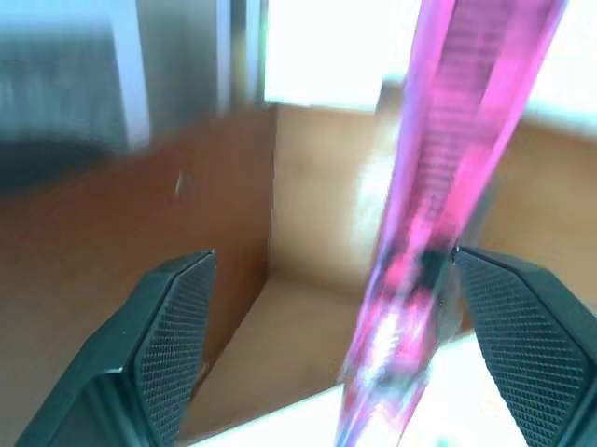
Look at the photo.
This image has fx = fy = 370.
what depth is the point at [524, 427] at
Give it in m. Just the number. 0.075
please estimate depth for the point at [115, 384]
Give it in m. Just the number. 0.059
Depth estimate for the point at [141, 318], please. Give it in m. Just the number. 0.068
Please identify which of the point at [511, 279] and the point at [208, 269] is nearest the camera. point at [511, 279]
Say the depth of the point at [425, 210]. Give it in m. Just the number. 0.099
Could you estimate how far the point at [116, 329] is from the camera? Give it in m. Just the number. 0.067
